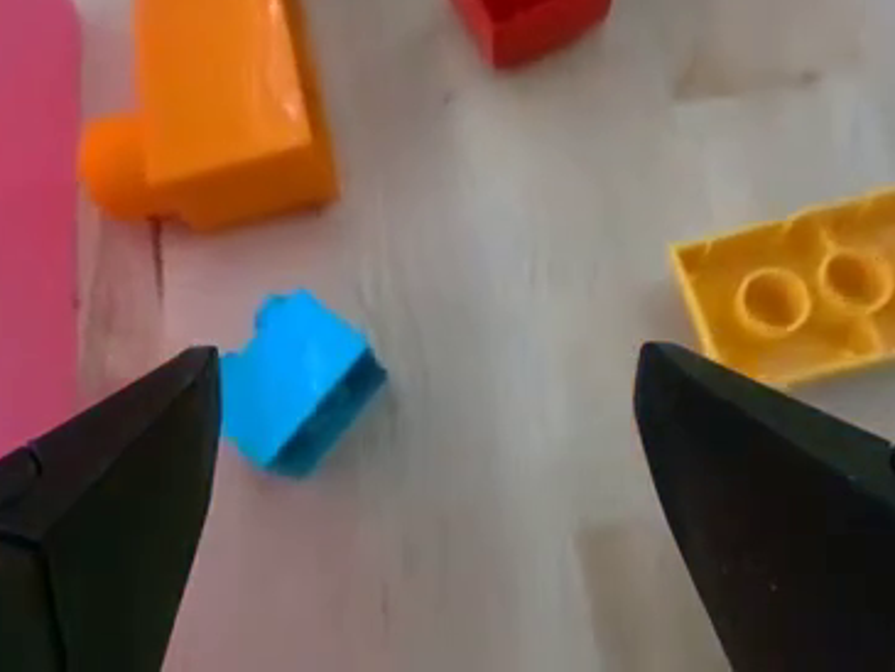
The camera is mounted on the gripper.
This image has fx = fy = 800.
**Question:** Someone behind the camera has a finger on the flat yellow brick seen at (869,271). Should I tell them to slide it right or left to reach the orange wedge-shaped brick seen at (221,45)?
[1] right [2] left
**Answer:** 2

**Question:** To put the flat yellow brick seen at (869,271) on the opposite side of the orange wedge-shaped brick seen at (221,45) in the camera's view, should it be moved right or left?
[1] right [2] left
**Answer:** 2

